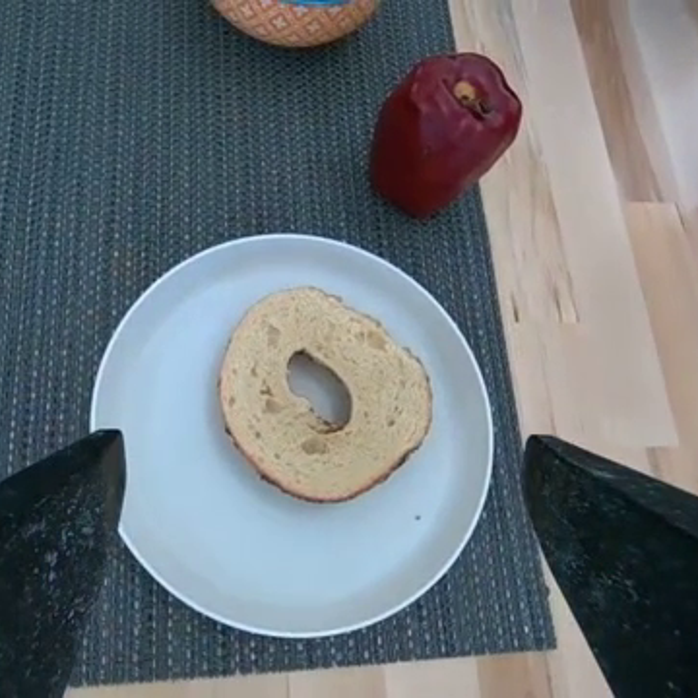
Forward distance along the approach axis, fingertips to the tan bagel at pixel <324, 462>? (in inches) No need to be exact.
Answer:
around 6 in
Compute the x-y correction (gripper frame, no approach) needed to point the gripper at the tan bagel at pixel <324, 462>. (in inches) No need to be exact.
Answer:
1 in right; 4 in down
